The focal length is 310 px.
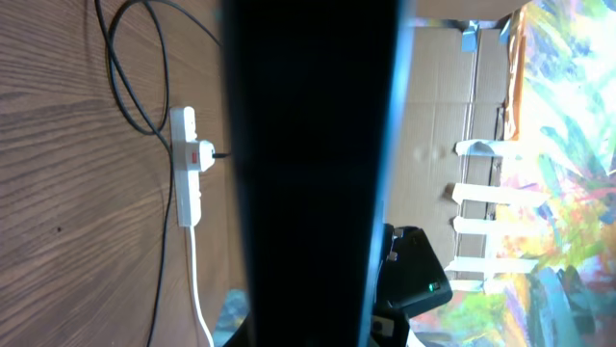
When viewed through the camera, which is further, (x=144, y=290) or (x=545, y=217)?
(x=545, y=217)

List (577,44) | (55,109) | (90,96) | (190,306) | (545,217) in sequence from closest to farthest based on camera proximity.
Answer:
(55,109), (90,96), (190,306), (577,44), (545,217)

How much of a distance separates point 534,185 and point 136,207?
1168 mm

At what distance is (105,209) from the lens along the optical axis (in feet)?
1.075

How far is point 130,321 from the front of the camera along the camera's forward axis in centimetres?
37.7

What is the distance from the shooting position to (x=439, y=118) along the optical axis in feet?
3.179

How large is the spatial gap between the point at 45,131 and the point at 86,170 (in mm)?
57

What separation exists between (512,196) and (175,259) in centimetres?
104.2

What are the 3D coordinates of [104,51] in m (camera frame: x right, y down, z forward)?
(-0.215, -0.129, 0.326)

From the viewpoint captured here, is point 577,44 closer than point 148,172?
No

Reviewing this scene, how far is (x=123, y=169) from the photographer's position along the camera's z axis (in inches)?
14.37

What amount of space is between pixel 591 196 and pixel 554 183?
149 mm

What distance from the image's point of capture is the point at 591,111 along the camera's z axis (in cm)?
99.6

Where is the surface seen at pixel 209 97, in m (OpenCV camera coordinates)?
(-0.237, -0.182, 0.744)

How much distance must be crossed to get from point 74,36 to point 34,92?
0.076 meters

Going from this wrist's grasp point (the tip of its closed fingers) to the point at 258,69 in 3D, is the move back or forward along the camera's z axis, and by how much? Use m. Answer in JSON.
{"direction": "back", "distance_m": 0.042}

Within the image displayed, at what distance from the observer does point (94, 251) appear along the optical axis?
1.014 feet

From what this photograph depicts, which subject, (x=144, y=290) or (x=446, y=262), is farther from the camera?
(x=446, y=262)

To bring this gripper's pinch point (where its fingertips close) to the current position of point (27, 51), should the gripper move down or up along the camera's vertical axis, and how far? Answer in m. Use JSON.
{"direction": "up", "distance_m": 0.125}

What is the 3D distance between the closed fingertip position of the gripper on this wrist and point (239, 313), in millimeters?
1084

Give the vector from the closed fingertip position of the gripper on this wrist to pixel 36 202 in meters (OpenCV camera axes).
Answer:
(-0.208, -0.012, 0.142)

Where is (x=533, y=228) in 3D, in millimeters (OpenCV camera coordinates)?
(779, 189, 1073)

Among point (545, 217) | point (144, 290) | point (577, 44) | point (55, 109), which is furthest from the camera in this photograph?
point (545, 217)

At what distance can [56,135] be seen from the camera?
0.259m

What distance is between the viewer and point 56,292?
0.847 feet

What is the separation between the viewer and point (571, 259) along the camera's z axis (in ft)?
3.626

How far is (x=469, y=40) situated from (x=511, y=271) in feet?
2.636
